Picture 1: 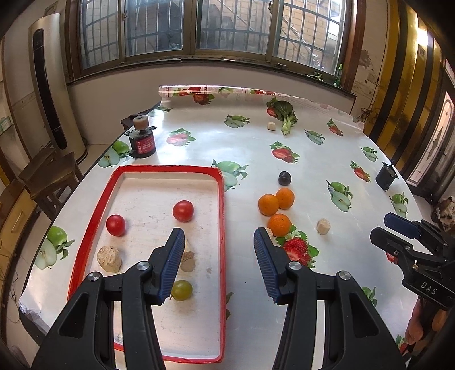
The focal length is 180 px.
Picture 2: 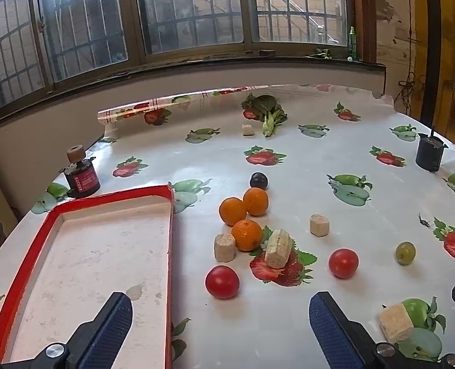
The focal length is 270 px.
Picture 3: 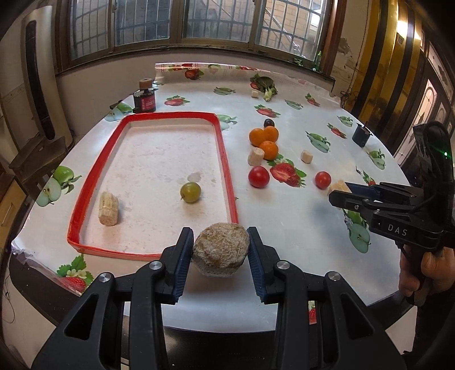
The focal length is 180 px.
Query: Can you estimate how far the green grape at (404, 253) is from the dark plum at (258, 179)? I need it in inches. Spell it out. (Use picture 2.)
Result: Nine inches
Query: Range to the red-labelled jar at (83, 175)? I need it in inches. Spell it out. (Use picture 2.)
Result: Seventeen inches
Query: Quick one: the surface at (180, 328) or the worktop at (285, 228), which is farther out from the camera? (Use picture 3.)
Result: The worktop at (285, 228)
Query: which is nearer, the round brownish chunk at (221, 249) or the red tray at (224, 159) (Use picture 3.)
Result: The round brownish chunk
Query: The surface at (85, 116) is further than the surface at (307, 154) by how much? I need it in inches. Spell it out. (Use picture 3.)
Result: Forty-three inches
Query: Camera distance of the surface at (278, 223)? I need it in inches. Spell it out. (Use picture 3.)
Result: Nine inches
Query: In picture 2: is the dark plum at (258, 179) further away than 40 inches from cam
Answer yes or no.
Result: No
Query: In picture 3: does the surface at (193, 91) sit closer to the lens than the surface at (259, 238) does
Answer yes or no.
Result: No
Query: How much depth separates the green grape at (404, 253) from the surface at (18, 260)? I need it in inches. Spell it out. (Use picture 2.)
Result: Two inches
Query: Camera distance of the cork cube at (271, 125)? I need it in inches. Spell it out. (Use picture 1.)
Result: Nineteen inches
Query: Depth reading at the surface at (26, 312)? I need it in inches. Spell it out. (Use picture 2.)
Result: Nine inches
